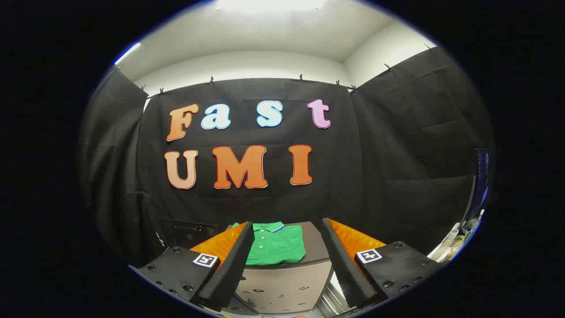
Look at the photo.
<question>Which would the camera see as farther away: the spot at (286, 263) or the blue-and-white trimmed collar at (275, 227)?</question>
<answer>the blue-and-white trimmed collar at (275, 227)</answer>
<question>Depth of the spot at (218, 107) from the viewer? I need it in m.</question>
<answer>0.971 meters</answer>
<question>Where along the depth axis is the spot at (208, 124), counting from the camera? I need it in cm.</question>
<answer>94.0 centimeters</answer>
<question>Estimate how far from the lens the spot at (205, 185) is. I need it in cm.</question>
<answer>88.6 centimeters</answer>
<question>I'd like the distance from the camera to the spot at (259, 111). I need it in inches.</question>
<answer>40.2 inches</answer>
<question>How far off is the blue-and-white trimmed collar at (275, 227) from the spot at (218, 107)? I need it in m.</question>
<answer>1.046 meters</answer>
